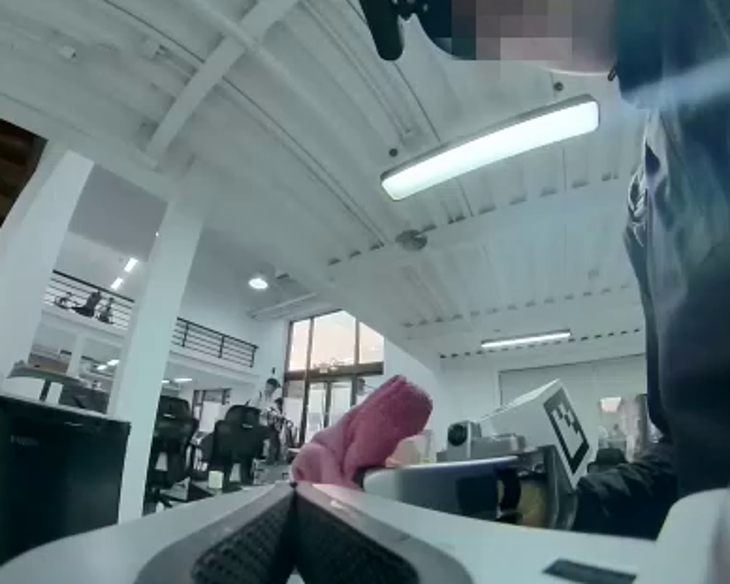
how far away is the spot at pixel (525, 230) from the camera in this shot
Report lengths in m.
Answer:
Approximately 2.21 m
Depth reading at the spot at pixel (505, 228) (m)?
Answer:
Approximately 2.23 m
How far away does the spot at pixel (478, 294) sit from the point where this was shot (m)?
Answer:
Approximately 3.56 m
At what distance from the camera does the spot at pixel (390, 210) appear (m)?
Answer:
Approximately 2.35 m
